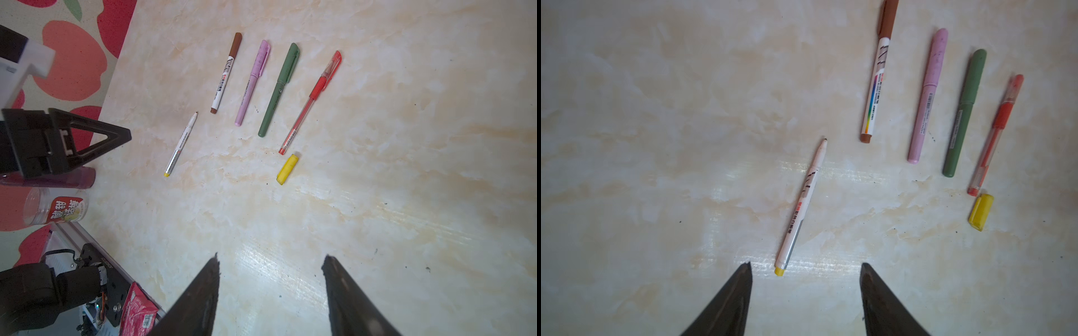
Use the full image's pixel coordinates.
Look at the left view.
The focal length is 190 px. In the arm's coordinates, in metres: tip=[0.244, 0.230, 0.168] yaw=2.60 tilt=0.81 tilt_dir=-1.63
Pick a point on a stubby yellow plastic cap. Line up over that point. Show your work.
Stubby yellow plastic cap: at (286, 169)
Where the gripper would land: (323, 230)
Gap right in the picture ≈ -0.042 m
Gap up in the picture ≈ 0.074 m
Picture right, in the arm's axes = (cos(yaw), sin(yaw)) = (cos(2.60), sin(2.60)) = (-0.857, 0.516)
Picture up, in the arm's axes = (-sin(yaw), cos(yaw)) = (-0.516, -0.857)
Move = gap right × picture right + gap up × picture up = -0.042 × (-0.857, 0.516) + 0.074 × (-0.516, -0.857) = (-0.002, -0.085) m
Goal = tip + move = (0.244, 0.230) + (-0.002, -0.085) = (0.242, 0.145) m
Length of the move = √((-0.002)² + (-0.085)²) = 0.085 m
Already lined up (within 0.02 m)? 0.085 ≥ 0.02, so no
